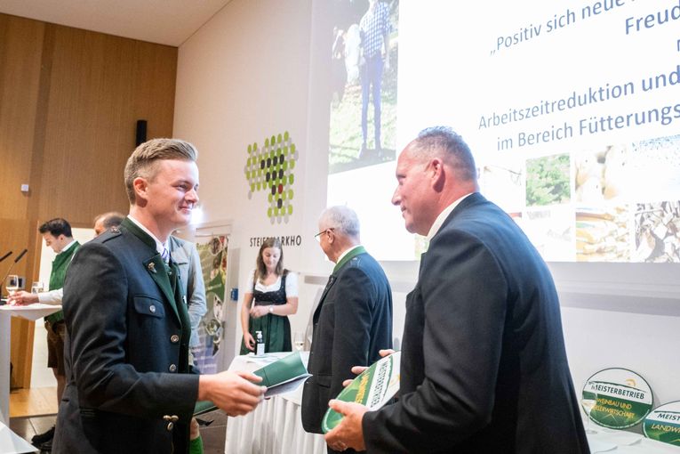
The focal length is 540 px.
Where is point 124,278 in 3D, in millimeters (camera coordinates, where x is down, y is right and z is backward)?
(129, -546, -1361)

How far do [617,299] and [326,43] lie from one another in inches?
123

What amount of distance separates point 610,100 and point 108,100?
24.7ft

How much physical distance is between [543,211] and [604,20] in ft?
2.81

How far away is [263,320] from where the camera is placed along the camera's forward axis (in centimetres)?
463

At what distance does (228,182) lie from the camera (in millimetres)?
6605

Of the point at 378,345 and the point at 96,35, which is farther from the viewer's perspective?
the point at 96,35

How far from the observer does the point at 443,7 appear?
3.20 m

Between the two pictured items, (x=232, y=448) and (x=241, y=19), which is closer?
(x=232, y=448)

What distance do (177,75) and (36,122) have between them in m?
2.21

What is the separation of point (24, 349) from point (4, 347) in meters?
3.96

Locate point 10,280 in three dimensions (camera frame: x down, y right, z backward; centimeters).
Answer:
(47, -288, -470)

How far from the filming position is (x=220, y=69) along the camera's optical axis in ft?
23.5

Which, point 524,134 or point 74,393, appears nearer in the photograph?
point 74,393

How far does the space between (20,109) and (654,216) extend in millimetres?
7955

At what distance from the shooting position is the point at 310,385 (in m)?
2.63

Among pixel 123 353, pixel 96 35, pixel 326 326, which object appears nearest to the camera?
pixel 123 353

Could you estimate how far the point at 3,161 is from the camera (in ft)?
24.0

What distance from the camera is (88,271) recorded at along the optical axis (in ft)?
4.42

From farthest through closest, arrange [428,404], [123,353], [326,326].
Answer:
[326,326]
[123,353]
[428,404]

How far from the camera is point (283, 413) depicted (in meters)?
3.42

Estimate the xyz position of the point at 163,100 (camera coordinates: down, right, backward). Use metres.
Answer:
(-2.00, -2.79, -8.51)

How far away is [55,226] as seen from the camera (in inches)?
204
